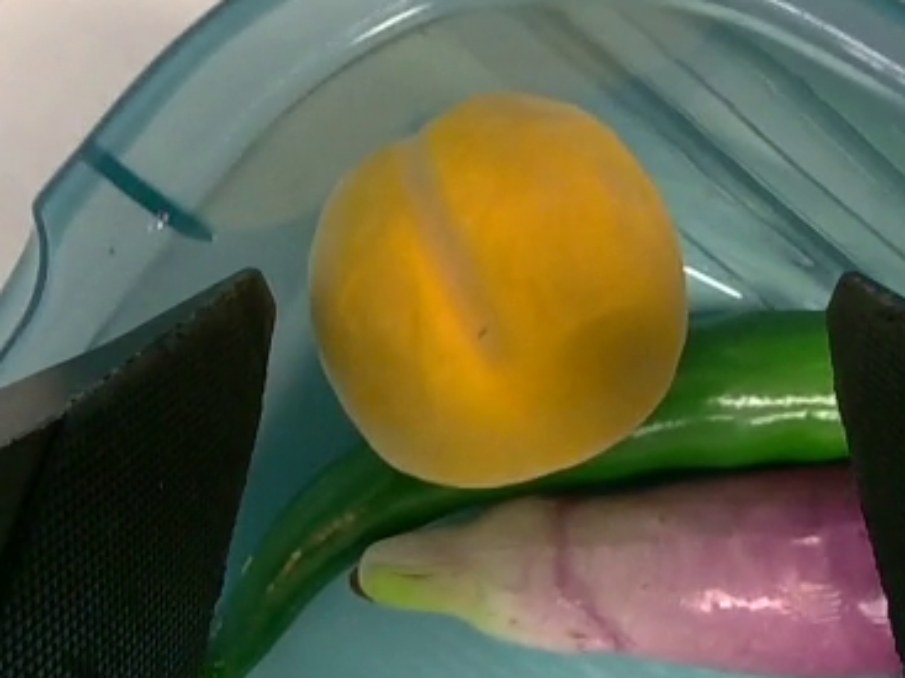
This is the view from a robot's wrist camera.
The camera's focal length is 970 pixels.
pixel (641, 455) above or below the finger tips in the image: below
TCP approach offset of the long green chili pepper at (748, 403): 8 mm
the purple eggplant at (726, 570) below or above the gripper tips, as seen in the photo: below
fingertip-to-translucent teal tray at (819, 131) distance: 99 mm
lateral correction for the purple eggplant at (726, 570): 33 mm right
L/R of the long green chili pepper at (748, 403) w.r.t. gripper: right
